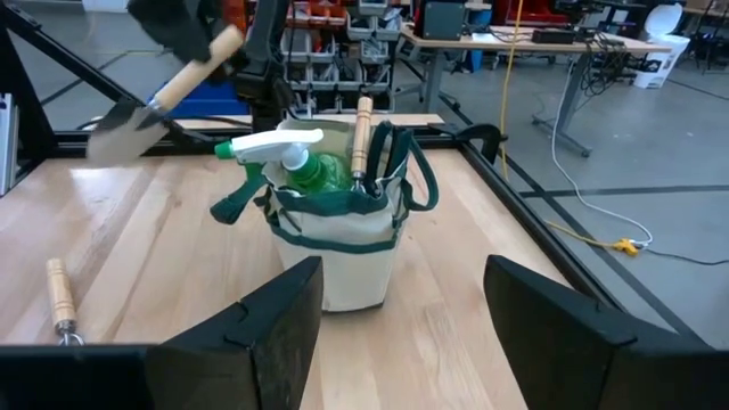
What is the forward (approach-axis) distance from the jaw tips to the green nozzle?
224 millimeters

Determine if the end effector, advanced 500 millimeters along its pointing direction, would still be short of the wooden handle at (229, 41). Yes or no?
No

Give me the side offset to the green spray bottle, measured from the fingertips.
Left 61 millimeters

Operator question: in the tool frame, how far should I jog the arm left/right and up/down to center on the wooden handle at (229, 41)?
Left 138 millimeters / up 81 millimeters

